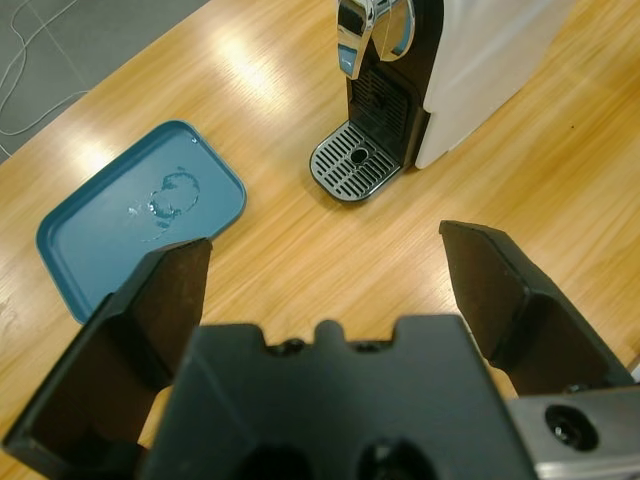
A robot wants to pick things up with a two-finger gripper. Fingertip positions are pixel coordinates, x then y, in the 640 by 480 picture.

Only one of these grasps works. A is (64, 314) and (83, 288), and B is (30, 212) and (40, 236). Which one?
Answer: A

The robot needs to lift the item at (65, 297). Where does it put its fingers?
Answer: [[95, 170], [105, 194]]

